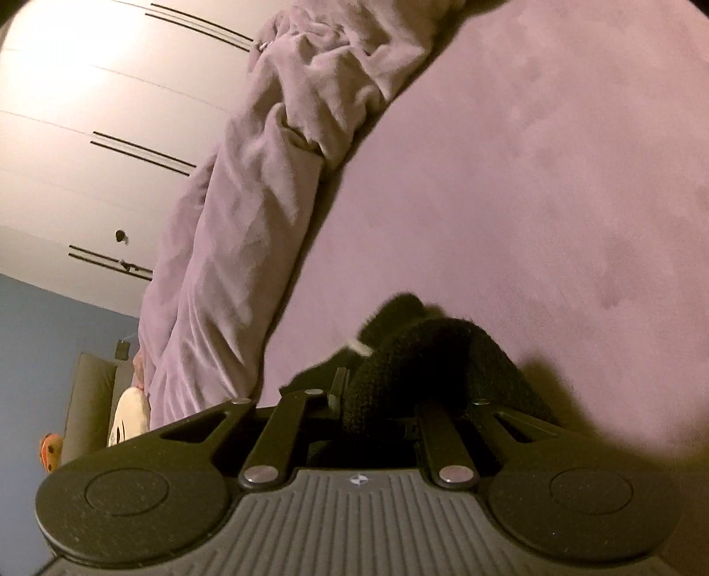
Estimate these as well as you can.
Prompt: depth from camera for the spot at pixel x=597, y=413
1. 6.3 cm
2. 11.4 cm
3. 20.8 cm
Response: 2

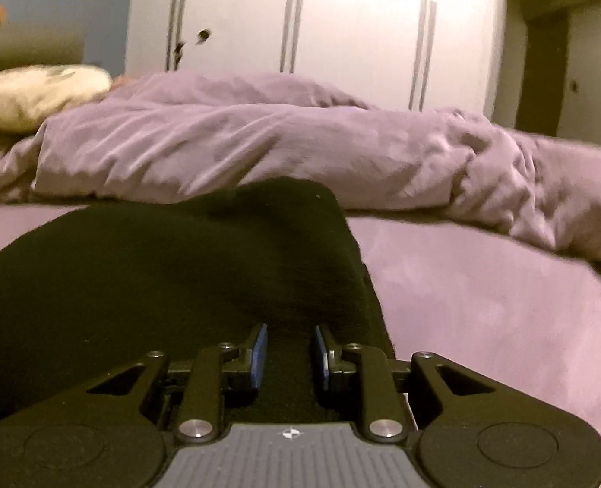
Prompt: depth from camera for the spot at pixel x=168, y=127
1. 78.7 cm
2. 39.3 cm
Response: 2

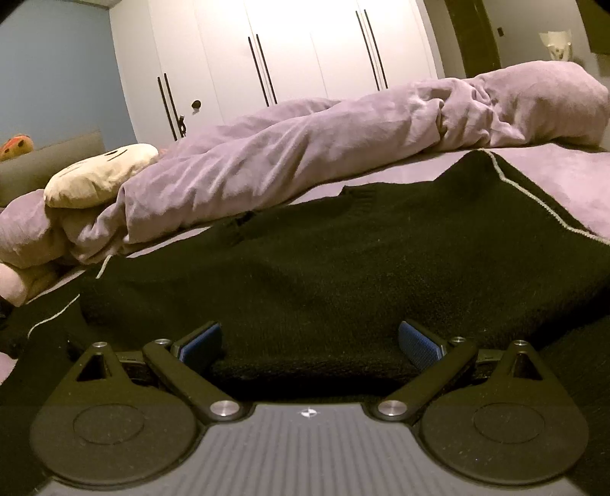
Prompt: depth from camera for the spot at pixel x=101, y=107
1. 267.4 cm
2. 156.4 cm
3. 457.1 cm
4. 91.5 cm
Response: 2

